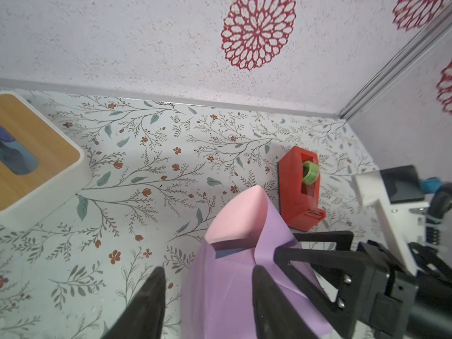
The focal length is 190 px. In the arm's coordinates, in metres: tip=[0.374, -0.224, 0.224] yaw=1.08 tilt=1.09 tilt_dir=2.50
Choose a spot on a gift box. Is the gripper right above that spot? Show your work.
Gift box: pixel (228, 253)
Going straight down, the gripper lands at: (171, 295)
Gap right in the picture ≈ 0.042 m
Gap up in the picture ≈ 0.029 m
Picture right, in the arm's axes = (cos(yaw), sin(yaw)) = (cos(1.08), sin(1.08)) = (0.471, 0.882)
Picture up, in the arm's axes = (-sin(yaw), cos(yaw)) = (-0.882, 0.471)
Move = gap right × picture right + gap up × picture up = 0.042 × (0.471, 0.882) + 0.029 × (-0.882, 0.471) = (-0.006, 0.051) m
New position = tip + move = (0.374, -0.224) + (-0.006, 0.051) = (0.368, -0.173) m
Length of the move = √((-0.006)² + 0.051²) = 0.051 m
Lined up (within 0.02 m)? 0.051 ≥ 0.02, so no
